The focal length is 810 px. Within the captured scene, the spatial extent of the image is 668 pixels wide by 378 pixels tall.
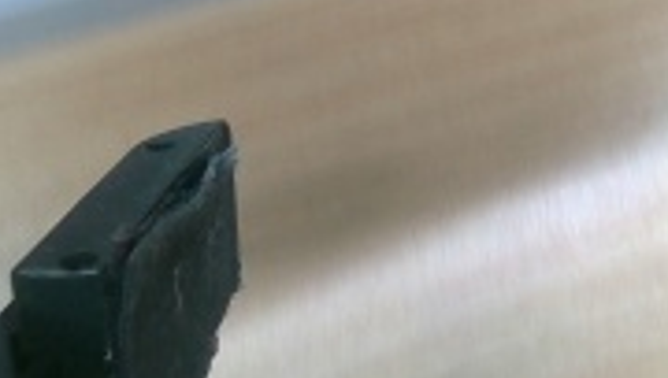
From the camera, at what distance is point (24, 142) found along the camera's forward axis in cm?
16.6

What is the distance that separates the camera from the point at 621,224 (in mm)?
150

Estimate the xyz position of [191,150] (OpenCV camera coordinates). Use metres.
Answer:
(-0.016, -0.005, 0.092)

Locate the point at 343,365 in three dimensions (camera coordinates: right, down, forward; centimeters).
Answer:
(0.2, 3.0, 14.2)

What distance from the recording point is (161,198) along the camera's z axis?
8.2cm

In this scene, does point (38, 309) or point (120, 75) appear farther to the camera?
point (120, 75)

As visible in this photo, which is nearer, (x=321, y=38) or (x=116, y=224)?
(x=116, y=224)

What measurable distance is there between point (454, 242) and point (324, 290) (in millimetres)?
26

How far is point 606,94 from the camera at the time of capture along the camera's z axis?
163mm

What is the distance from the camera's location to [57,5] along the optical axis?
0.170m

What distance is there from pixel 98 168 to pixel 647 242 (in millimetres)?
107

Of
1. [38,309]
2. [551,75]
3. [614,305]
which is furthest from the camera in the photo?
[551,75]

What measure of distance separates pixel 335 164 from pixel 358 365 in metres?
0.040

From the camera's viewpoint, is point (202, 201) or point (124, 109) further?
point (124, 109)

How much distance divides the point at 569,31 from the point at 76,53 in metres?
0.106

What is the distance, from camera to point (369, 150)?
0.161 metres

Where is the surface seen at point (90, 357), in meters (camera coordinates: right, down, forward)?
(-0.020, 0.014, 0.071)

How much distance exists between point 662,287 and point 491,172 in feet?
0.126

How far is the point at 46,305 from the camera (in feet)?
0.230

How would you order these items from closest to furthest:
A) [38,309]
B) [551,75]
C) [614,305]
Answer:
[38,309], [614,305], [551,75]

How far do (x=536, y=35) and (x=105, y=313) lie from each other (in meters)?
0.127

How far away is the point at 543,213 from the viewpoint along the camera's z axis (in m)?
0.152

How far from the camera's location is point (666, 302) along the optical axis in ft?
0.470
